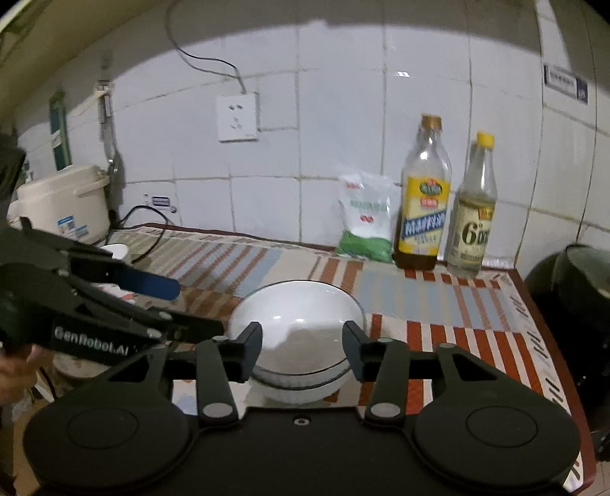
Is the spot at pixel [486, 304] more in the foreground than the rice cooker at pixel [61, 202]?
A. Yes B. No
A.
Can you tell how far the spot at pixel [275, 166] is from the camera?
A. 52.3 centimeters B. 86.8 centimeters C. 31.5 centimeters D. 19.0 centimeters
A.
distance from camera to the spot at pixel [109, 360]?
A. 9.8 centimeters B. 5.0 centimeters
A.
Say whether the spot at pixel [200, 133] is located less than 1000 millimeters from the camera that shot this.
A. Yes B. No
A.
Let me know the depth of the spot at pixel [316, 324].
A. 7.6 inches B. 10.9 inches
B.
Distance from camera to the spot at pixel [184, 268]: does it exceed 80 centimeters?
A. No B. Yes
A.
